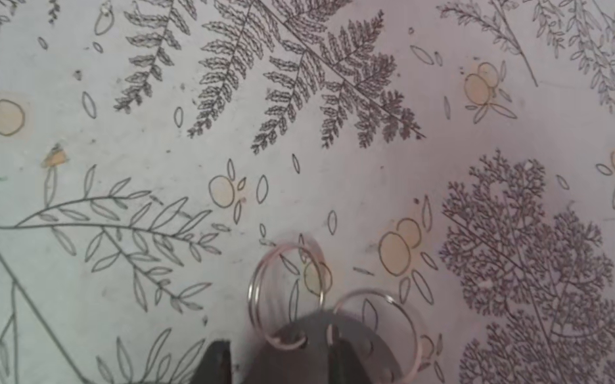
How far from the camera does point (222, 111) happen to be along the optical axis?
12.1 centimetres

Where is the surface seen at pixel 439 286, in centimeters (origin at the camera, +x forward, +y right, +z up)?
(13.7, 3.8, -2.4)

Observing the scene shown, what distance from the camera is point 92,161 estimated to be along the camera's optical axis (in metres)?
0.109

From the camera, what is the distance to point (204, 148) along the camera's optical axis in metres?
0.118

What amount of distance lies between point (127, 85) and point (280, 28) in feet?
0.156

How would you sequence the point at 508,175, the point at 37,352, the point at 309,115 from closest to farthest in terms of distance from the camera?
the point at 37,352, the point at 309,115, the point at 508,175

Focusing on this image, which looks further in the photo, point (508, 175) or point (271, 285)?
point (508, 175)

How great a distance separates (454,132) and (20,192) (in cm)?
12.5

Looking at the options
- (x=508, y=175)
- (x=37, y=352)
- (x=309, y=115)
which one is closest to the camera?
(x=37, y=352)

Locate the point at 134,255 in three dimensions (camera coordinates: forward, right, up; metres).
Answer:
(0.111, -0.043, -0.014)

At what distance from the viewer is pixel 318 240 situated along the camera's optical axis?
126 millimetres

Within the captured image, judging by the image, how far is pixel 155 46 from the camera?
0.382ft

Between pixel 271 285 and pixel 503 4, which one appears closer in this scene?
pixel 271 285

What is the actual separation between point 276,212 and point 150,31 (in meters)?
0.059

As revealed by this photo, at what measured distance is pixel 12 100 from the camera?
0.341 feet

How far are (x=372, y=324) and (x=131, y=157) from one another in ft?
0.254

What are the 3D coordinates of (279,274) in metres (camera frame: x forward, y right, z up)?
(0.122, -0.008, -0.020)

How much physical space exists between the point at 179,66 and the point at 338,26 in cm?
5.2

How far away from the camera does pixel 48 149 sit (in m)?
0.106

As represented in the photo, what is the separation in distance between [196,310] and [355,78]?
7.7cm

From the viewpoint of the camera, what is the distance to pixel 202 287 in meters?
0.116

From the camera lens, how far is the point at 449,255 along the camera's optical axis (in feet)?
0.458

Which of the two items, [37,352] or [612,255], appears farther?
[612,255]
